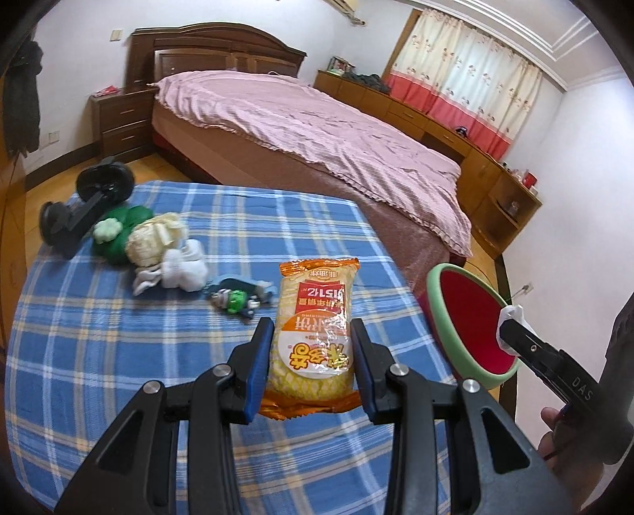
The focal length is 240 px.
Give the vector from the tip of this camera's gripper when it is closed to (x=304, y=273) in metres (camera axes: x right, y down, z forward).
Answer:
(-0.005, -0.028, 0.000)

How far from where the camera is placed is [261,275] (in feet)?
0.94

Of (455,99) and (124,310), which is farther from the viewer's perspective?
(455,99)

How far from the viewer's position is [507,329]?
0.463 feet

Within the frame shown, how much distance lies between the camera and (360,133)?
50.10 inches

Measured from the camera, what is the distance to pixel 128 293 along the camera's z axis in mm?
206

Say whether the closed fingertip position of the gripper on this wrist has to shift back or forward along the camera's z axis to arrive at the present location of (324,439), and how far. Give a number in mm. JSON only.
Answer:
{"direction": "forward", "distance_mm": 46}

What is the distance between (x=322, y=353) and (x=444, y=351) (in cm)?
27.1

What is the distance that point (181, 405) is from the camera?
6.0 centimetres

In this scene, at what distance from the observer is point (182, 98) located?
1.03 m

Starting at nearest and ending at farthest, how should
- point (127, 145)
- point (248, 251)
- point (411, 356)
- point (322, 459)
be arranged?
point (322, 459) → point (411, 356) → point (248, 251) → point (127, 145)

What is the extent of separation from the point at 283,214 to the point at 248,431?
1.017ft

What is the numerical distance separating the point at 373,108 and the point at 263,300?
3192mm

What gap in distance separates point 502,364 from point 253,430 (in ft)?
1.39

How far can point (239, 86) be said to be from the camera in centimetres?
134.6

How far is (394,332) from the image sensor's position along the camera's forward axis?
289mm

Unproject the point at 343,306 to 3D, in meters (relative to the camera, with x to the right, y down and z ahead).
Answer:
(0.014, 0.022, 0.117)

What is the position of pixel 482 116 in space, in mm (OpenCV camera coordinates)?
(2141, -1858, 2127)

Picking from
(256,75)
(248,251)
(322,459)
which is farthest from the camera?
(256,75)

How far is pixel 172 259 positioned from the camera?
0.21 m

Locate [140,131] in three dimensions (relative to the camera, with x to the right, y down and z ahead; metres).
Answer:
(-1.160, -0.872, 1.144)

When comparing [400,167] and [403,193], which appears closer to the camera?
[403,193]

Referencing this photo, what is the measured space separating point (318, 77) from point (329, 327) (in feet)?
12.20

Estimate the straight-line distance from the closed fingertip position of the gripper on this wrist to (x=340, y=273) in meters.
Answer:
0.03

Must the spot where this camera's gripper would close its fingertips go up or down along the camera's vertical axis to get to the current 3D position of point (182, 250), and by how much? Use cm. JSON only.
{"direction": "up", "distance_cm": 4.6}

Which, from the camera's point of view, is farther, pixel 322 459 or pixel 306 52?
pixel 306 52

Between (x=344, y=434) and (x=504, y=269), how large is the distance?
2.29 meters
